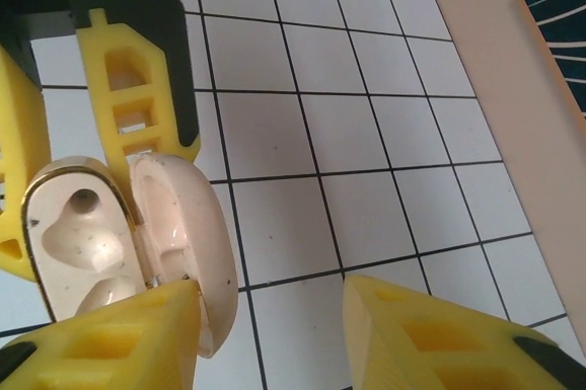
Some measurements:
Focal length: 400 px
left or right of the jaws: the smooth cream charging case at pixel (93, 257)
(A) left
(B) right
(A) left
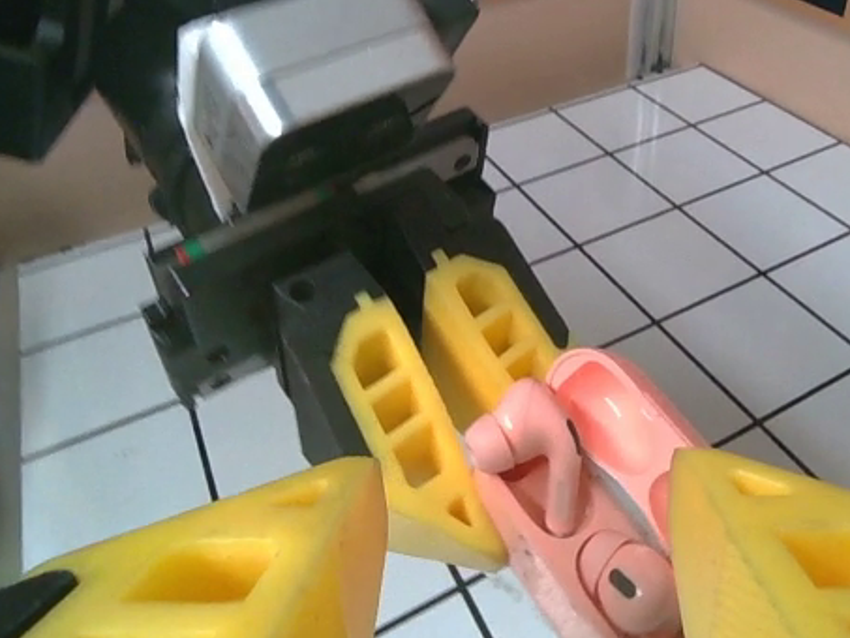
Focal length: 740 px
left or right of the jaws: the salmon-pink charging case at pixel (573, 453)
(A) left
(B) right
(B) right
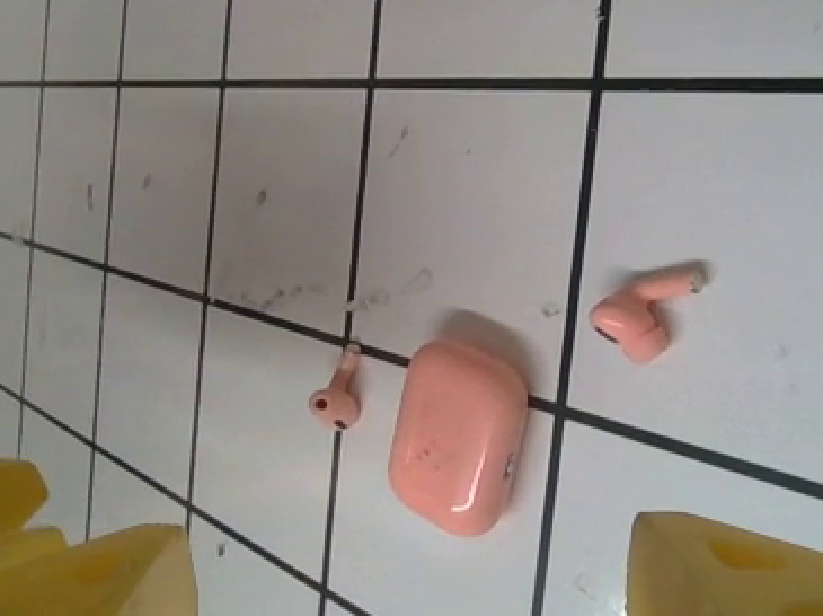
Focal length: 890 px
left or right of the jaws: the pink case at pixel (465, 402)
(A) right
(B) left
(A) right
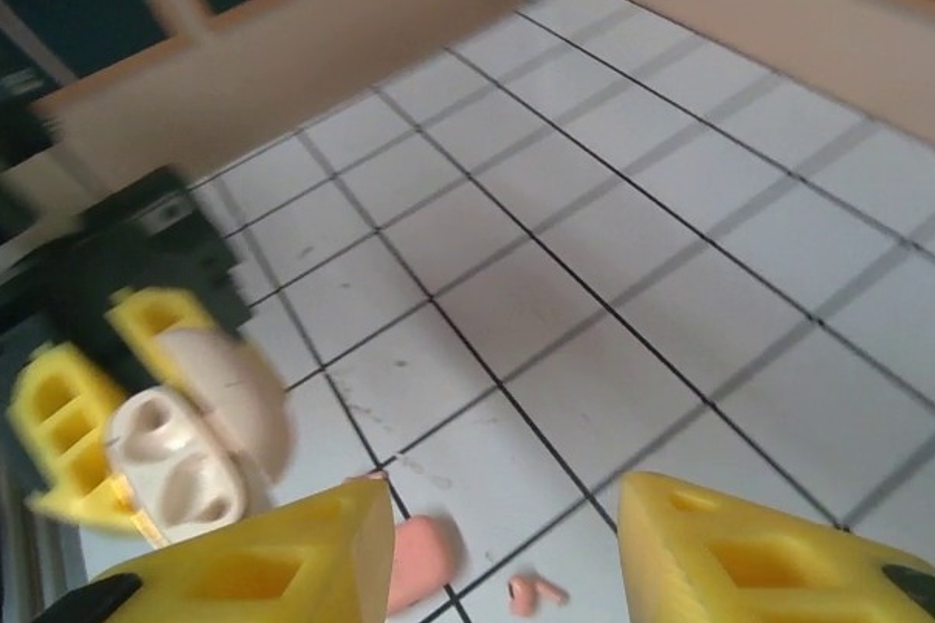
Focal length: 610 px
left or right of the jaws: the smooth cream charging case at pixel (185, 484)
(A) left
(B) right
(A) left
